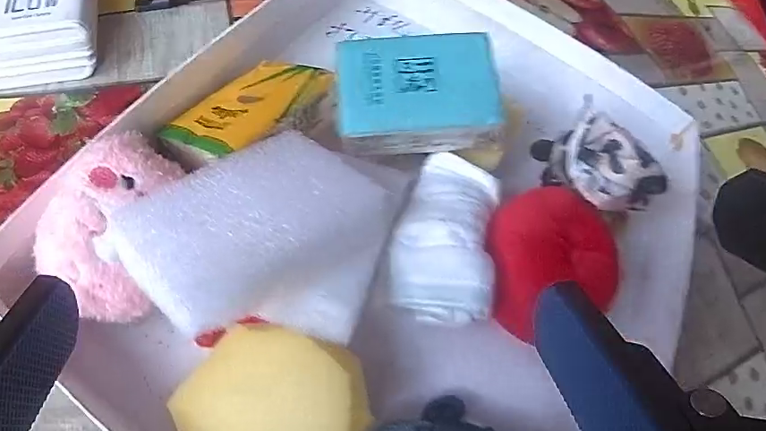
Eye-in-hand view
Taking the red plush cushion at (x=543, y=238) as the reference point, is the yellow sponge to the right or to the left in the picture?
left

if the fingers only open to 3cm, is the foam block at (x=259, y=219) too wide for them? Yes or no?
yes

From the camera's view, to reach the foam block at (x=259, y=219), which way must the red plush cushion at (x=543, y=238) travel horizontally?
left

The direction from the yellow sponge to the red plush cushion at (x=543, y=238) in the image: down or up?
up

